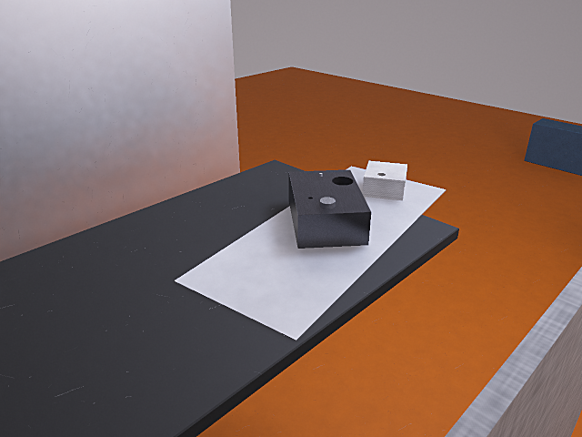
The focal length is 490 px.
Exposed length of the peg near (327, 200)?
11mm

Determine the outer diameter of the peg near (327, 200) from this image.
30mm

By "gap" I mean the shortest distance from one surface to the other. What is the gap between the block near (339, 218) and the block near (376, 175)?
36mm

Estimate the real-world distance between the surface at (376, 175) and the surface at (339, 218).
256mm

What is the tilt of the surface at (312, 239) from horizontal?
90°

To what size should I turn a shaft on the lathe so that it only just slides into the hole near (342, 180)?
46mm

